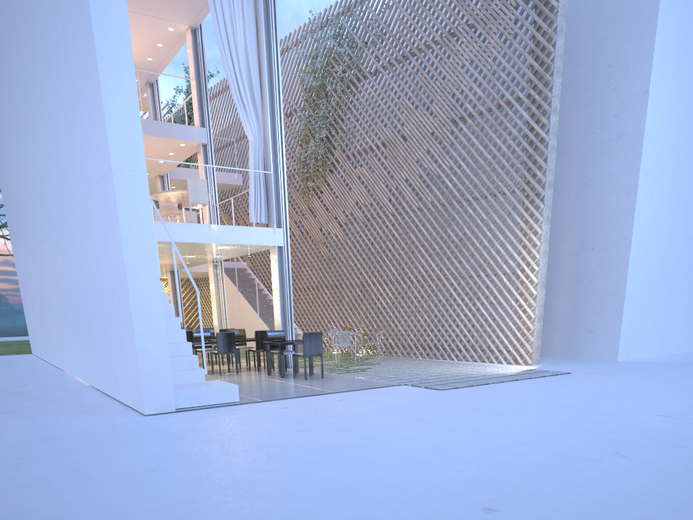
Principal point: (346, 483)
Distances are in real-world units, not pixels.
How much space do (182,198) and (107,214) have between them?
2.63 m

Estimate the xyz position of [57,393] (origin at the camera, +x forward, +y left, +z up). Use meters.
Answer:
(4.64, 2.41, 0.75)

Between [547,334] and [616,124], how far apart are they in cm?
212

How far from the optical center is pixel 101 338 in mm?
4239

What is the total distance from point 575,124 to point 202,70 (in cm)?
431

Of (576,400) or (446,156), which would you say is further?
(446,156)

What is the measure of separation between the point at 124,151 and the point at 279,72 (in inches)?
119

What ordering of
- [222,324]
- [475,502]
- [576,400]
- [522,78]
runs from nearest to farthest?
[475,502], [576,400], [522,78], [222,324]

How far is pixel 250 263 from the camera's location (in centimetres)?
933

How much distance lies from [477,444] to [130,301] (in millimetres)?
2207

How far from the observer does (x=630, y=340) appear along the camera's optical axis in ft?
19.7

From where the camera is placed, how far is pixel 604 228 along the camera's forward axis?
582cm

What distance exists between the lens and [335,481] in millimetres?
2092

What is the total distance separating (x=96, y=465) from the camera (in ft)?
7.86

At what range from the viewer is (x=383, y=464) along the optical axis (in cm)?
229

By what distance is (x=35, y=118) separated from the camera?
16.0 feet

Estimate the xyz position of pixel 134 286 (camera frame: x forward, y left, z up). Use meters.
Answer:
(3.29, 1.25, 1.17)

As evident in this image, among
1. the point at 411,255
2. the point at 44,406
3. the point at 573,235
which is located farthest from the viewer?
the point at 411,255

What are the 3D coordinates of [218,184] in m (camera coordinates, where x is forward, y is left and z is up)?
(8.97, 2.06, 4.82)

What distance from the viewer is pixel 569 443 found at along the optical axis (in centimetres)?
255

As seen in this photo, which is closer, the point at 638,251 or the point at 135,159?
the point at 135,159

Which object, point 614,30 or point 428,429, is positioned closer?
point 428,429

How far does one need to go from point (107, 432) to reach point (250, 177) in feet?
11.9
